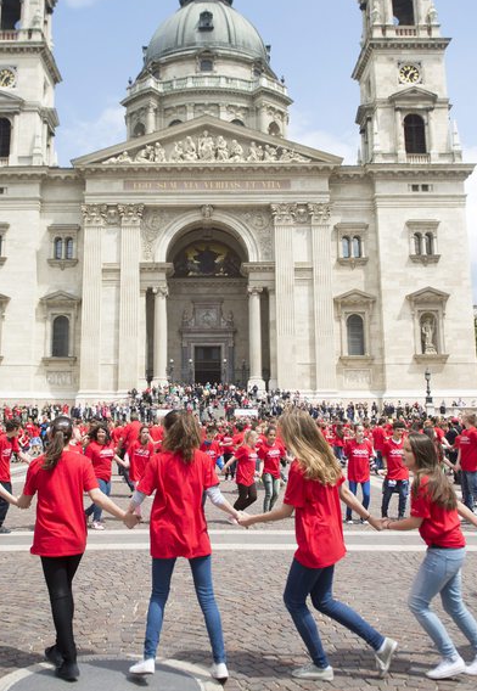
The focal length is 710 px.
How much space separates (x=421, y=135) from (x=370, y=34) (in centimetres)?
791

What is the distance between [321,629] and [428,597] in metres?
1.65

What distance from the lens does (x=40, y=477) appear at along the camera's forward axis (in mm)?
5829

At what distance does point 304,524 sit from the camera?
5615mm

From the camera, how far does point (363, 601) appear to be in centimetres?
797

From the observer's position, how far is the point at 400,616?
7.42 metres

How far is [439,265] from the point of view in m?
44.9

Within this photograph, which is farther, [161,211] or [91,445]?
[161,211]

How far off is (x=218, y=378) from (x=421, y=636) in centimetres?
4206

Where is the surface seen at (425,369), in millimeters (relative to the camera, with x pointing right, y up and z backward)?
(11333, -1405, -43686)

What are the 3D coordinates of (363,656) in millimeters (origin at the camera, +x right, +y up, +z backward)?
(1062, -2649, -6289)

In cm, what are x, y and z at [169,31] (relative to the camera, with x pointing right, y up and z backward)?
(-635, 2913, -6392)

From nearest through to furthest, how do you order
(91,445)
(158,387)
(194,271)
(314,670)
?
(314,670), (91,445), (158,387), (194,271)

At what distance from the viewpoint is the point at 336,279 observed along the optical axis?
45.0 meters

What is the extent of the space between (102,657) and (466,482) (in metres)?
9.39

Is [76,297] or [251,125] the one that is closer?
[76,297]

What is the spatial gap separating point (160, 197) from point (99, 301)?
25.1 ft

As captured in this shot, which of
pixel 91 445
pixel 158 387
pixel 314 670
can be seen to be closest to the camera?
pixel 314 670

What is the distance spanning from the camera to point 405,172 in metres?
45.2

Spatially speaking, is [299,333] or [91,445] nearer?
[91,445]

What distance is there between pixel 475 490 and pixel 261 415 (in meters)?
22.3

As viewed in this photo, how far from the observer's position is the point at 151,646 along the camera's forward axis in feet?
18.0

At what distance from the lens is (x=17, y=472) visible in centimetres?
2394
